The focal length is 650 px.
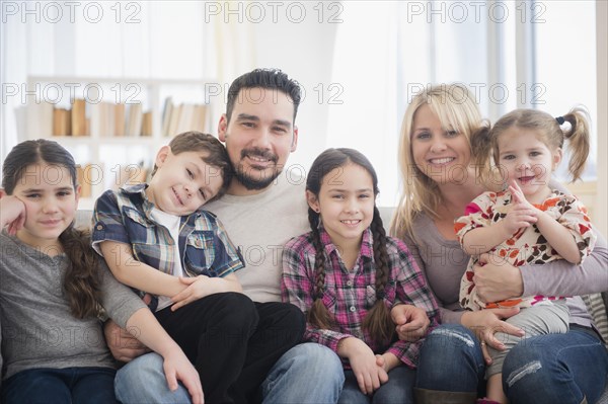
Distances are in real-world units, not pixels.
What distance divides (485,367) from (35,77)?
380cm

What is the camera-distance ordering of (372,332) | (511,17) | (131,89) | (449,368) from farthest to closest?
(131,89), (511,17), (372,332), (449,368)

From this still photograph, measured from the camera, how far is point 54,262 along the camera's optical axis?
1.63 meters

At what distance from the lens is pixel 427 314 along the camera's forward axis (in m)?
1.76

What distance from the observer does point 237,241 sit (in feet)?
6.10

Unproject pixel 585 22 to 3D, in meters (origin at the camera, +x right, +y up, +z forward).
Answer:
(1.44, 0.92, 3.35)

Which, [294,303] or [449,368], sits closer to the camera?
[449,368]

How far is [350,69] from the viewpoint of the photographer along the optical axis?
5039mm

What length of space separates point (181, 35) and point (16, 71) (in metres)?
1.29

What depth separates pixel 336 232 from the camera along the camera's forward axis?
1.81 meters

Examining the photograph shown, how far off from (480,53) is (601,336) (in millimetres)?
2805

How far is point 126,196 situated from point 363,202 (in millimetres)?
639

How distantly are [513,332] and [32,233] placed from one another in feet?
3.91

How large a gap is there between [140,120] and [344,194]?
10.3ft

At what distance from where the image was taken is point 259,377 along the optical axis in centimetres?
154

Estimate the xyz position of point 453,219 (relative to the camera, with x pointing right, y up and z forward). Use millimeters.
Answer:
(457, -53, 1996)

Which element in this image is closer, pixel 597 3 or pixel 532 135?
pixel 532 135

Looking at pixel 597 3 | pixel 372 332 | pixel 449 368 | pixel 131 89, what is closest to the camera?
pixel 449 368

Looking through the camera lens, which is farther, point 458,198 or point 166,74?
point 166,74

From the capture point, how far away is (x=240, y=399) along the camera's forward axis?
4.89 ft

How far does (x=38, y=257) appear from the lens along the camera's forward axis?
1627mm

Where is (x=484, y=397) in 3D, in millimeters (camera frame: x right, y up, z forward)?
(432, -467, 1559)

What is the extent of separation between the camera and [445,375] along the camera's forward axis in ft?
4.77
